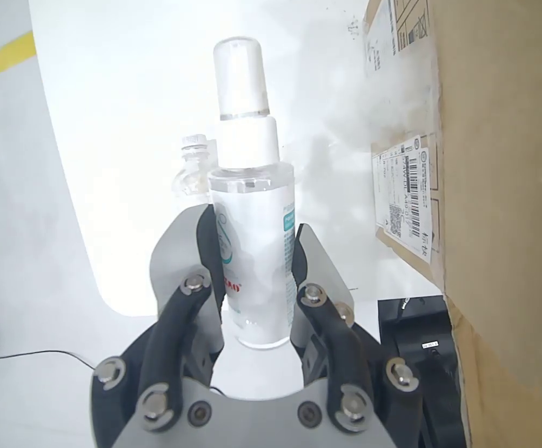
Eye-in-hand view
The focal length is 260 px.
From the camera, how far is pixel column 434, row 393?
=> around 68.1 cm
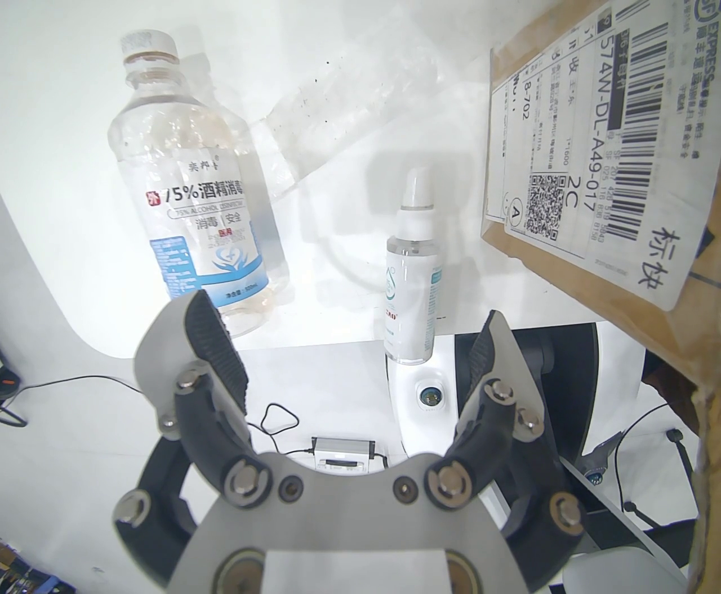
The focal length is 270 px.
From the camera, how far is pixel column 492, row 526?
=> around 5.1 cm
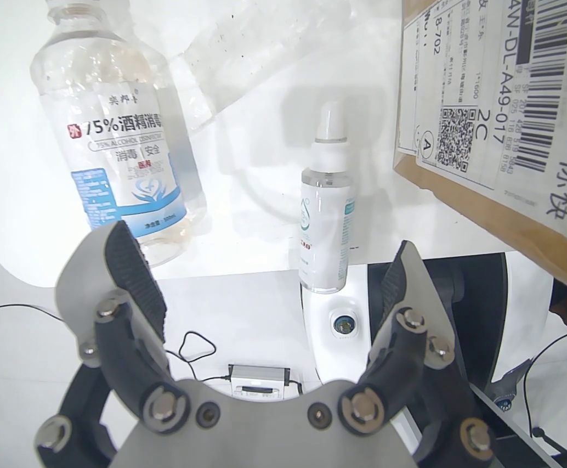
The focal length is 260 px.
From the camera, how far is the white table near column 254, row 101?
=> around 18.3 cm
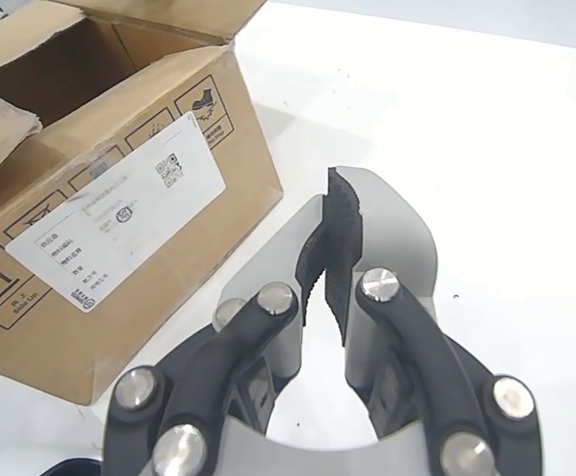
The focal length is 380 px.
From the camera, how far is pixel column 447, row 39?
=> around 47.2 cm
